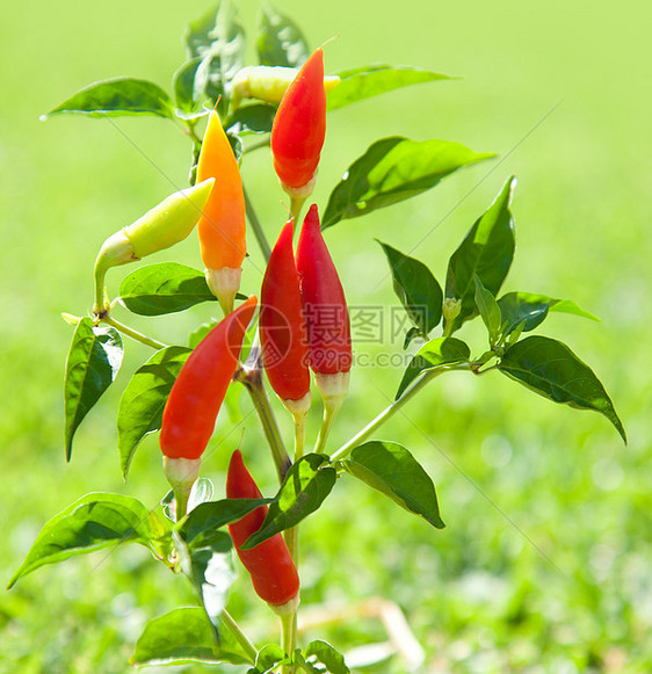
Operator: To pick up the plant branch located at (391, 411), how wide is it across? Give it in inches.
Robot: 0.1 in
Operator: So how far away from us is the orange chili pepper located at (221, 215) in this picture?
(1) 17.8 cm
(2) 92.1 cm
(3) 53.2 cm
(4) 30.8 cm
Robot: (4) 30.8 cm
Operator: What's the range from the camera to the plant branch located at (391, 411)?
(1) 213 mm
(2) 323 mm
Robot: (2) 323 mm
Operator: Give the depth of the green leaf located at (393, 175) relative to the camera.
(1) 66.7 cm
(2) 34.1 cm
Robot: (2) 34.1 cm
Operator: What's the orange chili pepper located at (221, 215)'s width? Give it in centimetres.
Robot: 1.1 cm
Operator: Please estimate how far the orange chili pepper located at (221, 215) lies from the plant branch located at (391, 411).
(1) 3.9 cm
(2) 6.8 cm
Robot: (2) 6.8 cm
